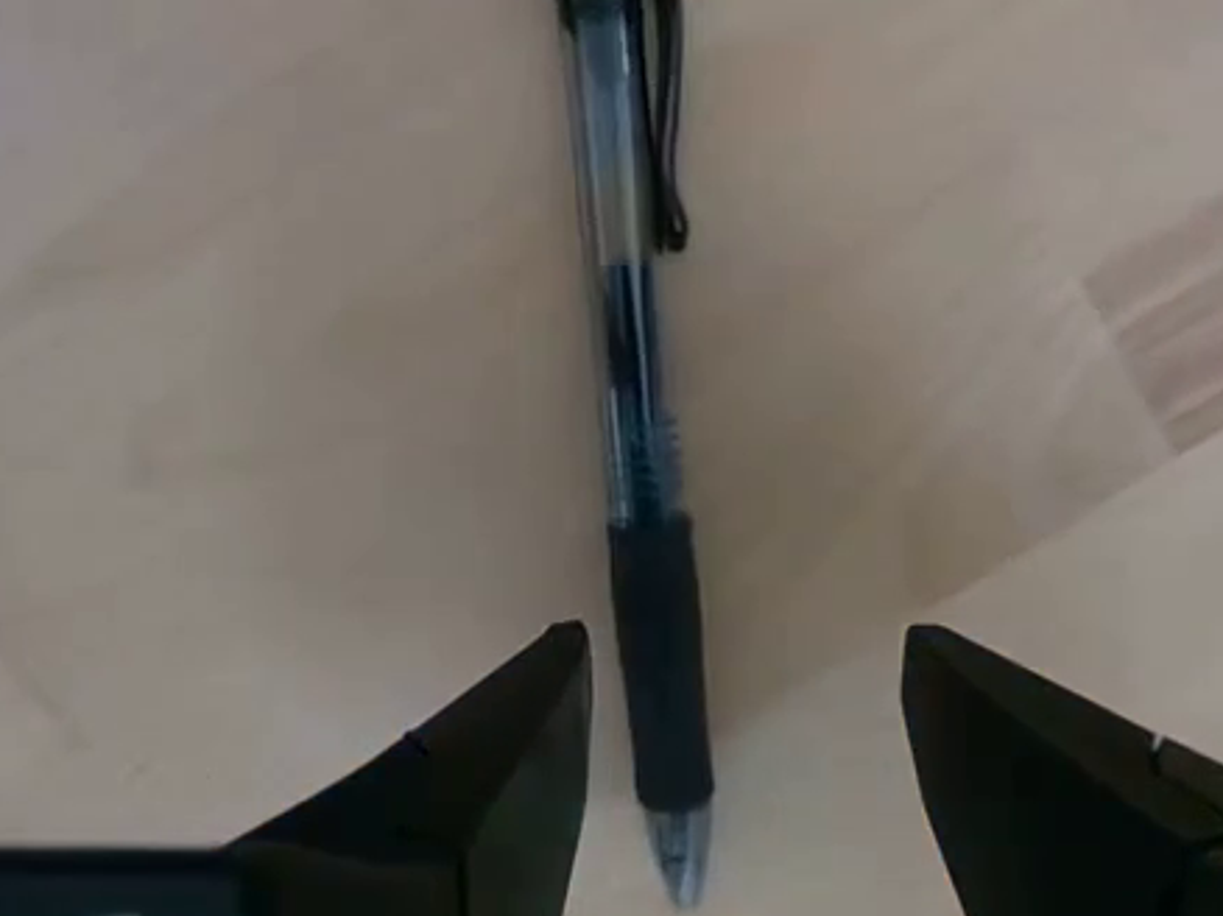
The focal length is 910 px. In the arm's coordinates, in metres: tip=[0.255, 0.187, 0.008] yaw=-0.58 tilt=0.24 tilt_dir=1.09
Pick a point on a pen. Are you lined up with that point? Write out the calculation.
Pen: pixel (632, 417)
Going straight down, the gripper lands at: (736, 623)
Gap right in the picture: about -0.014 m
Gap up in the picture: about 0.029 m
Picture right, in the arm's axes = (cos(yaw), sin(yaw)) = (cos(-0.58), sin(-0.58)) = (0.836, -0.548)
Picture up, in the arm's axes = (-sin(yaw), cos(yaw)) = (0.548, 0.836)
Move = gap right * picture right + gap up * picture up = -0.014 * (0.836, -0.548) + 0.029 * (0.548, 0.836) = (0.004, 0.032) m
New position = tip + move = (0.255, 0.187) + (0.004, 0.032) = (0.259, 0.219) m
Distance to move = sqrt(0.004^2 + 0.032^2) = 0.032 m
Lined up (within 0.02 m)? 0.032 >= 0.02, so no
